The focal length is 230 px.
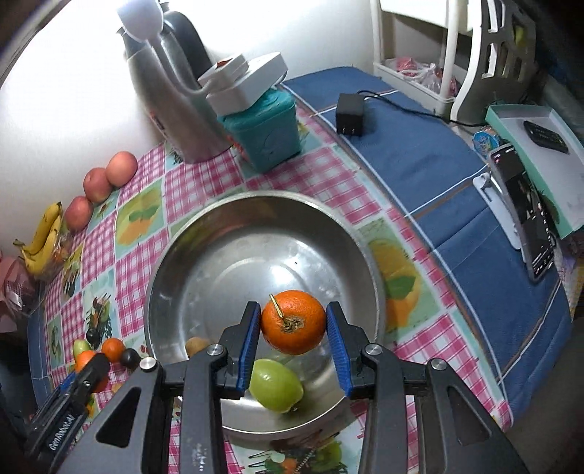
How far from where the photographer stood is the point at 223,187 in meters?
0.283

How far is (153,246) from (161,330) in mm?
130

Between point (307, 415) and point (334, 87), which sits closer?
point (307, 415)

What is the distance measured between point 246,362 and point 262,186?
234 millimetres

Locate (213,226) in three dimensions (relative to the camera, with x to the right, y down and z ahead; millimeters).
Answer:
(-86, -27, 237)

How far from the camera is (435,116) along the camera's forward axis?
0.265 metres

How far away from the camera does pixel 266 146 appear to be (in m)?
0.240

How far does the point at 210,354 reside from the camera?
71mm

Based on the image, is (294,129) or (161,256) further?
(294,129)

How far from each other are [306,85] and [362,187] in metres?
0.295

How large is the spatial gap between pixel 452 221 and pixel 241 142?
256 mm

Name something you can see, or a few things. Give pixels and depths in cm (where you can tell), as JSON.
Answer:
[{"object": "phone", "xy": [526, 211]}, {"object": "black charger", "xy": [350, 113], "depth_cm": 24.7}, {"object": "bowl", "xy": [204, 233], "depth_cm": 23.7}, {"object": "brownish fruit", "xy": [197, 346]}, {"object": "green fruit", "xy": [276, 390], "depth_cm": 14.6}, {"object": "tray", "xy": [540, 153]}]

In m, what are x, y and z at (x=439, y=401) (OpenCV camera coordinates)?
(0.045, 0.046, 0.045)

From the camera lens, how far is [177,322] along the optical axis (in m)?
0.216

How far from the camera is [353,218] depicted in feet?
0.752

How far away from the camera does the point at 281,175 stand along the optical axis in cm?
27.3

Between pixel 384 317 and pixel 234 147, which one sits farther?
pixel 234 147

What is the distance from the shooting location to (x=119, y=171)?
32.6cm
